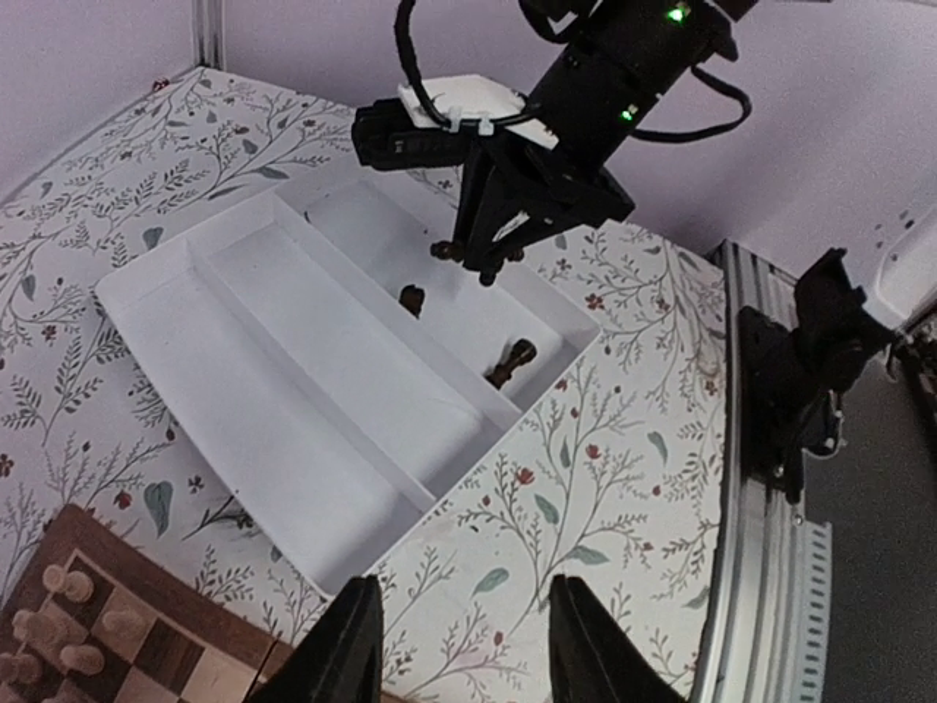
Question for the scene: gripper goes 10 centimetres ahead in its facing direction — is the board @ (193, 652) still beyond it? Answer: No
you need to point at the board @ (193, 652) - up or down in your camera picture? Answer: Down
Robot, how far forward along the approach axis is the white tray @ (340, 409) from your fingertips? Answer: 18.3 centimetres
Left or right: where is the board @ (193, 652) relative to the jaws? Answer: Left
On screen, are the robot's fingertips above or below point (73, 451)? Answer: Below
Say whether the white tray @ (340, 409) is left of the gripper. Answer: Yes
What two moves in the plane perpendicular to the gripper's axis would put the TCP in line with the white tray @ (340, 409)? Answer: Left: 7.5 centimetres, then down: 7.2 centimetres
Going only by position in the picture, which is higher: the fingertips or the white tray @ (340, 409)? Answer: The white tray @ (340, 409)
